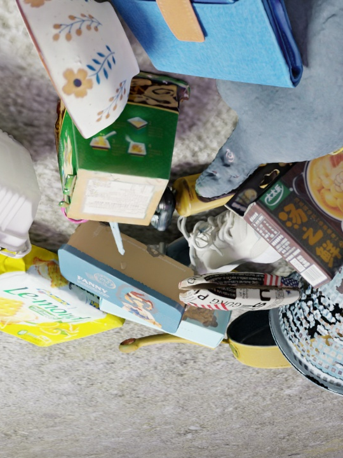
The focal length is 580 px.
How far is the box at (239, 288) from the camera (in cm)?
68.9
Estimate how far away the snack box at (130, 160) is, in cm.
54.1
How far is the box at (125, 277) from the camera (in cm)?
72.4
